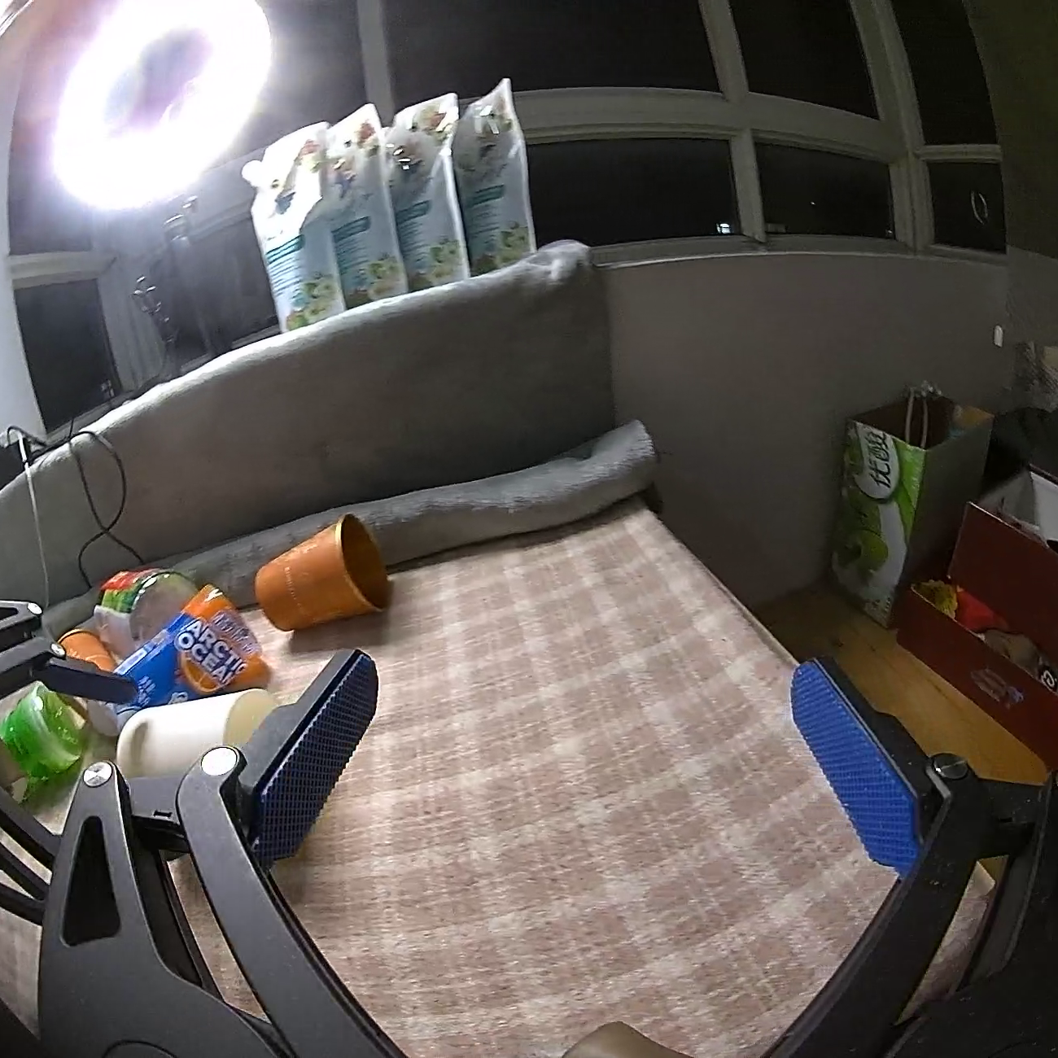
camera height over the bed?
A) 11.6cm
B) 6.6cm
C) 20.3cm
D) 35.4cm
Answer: C
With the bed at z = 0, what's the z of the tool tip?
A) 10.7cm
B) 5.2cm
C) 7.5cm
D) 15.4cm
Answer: A
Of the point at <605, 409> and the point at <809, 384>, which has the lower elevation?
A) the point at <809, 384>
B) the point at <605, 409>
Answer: A
